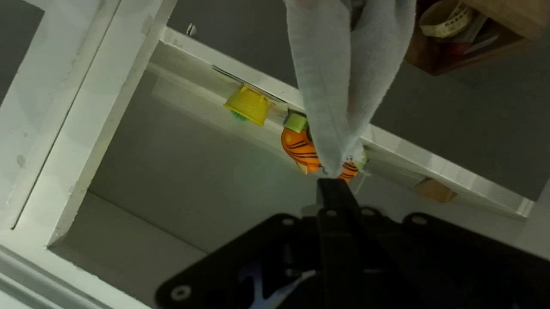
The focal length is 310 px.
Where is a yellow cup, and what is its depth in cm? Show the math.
Pixel: (248, 104)
Edge pixels: (232, 94), (266, 113)
Size in pixels = √((266 - 232)² + (113 - 94)²) = 39 px
Real size ≈ 5.0 cm
Depth = focal length × real size / size in pixels = 310 × 5.0 / 39 = 39.7 cm
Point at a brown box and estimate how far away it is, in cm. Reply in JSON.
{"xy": [511, 19], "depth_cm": 32.8}
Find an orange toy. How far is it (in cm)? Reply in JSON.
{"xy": [296, 143], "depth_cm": 39.1}
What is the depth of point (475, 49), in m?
0.441
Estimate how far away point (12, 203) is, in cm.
35.5
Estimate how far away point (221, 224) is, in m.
0.757
